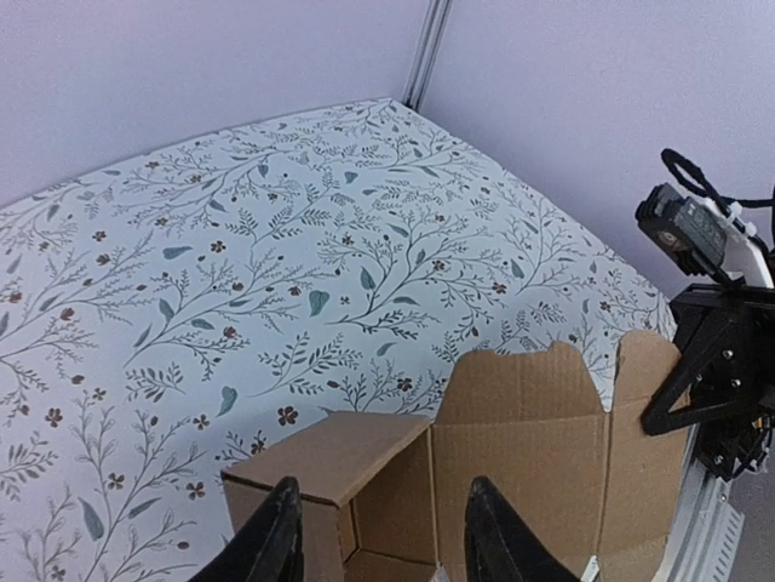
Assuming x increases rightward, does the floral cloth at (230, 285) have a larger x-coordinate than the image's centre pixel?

no

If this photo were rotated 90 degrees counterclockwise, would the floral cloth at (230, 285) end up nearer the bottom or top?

bottom

